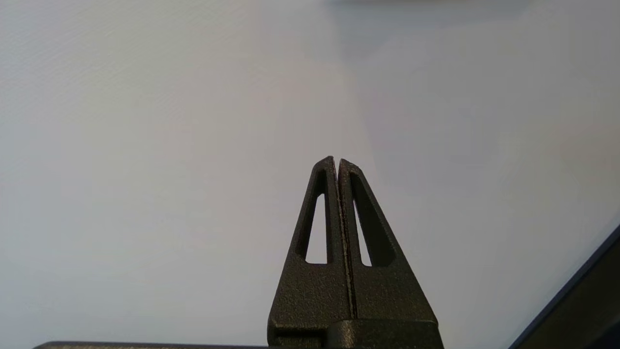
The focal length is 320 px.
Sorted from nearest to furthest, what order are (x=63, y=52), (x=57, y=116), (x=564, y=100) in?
(x=63, y=52), (x=57, y=116), (x=564, y=100)

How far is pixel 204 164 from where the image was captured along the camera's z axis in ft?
0.931

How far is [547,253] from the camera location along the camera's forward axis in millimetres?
432

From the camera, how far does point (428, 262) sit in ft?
1.356

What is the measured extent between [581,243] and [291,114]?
0.442 meters

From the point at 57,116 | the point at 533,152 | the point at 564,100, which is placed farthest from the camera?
the point at 533,152

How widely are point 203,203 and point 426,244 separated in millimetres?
268

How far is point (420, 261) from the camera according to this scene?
410mm

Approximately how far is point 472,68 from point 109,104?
28.6 centimetres

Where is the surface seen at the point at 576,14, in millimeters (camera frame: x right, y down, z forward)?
(199, -119, 235)

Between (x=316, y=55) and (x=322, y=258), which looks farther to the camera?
(x=322, y=258)

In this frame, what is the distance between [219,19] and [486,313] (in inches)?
22.82

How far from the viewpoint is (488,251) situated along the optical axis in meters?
0.414

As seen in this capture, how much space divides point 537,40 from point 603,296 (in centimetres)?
56.4

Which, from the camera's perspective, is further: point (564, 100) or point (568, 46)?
point (564, 100)

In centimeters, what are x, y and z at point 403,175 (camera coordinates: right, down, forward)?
(9.4, 0.1, 31.6)

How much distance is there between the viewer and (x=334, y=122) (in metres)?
0.274

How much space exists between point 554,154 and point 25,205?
51.7cm

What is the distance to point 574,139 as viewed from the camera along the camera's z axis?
12.18 inches

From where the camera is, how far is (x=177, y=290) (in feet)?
1.295

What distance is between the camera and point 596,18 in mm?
238

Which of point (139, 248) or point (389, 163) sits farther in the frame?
point (139, 248)

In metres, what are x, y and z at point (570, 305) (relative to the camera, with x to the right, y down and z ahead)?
(0.471, 0.237, 0.563)
